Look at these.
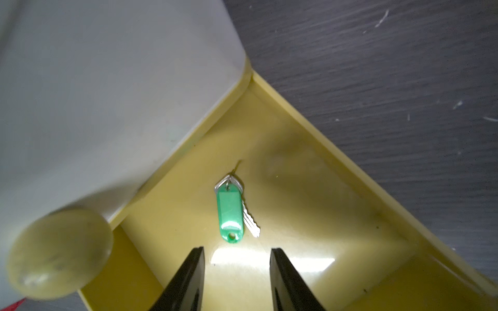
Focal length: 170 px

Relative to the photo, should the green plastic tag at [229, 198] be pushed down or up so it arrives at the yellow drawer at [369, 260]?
down
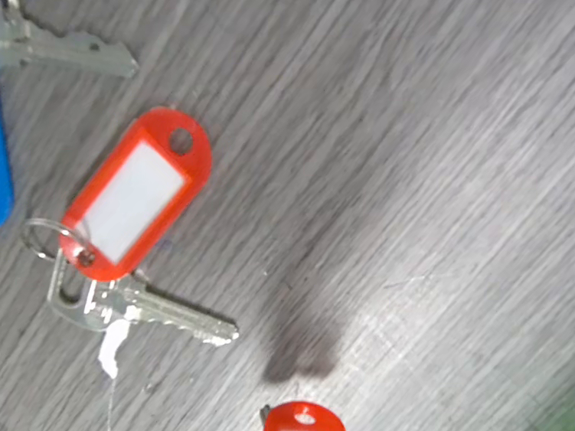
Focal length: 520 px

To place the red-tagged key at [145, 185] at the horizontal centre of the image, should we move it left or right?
right
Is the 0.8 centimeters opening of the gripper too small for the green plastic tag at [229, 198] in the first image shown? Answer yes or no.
yes
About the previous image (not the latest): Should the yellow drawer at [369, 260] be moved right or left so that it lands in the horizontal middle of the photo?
left
